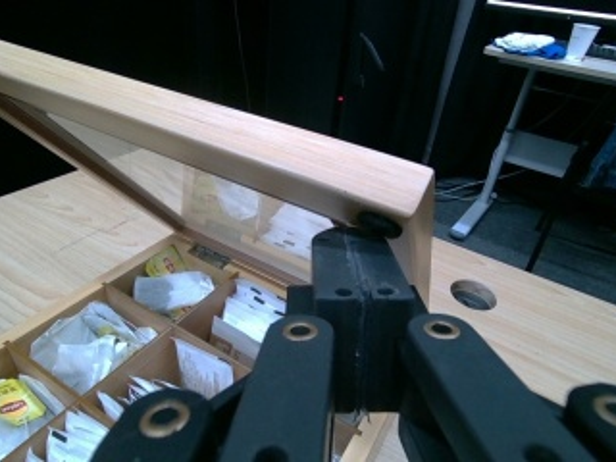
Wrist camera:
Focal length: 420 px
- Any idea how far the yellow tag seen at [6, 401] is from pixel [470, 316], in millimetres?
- 388 mm
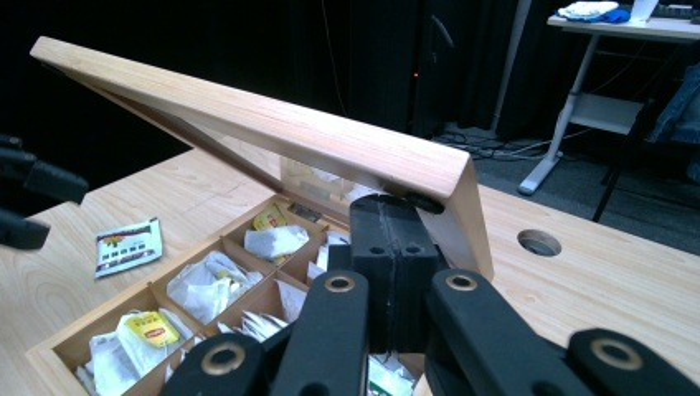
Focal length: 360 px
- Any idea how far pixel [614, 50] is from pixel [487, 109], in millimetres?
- 695 mm
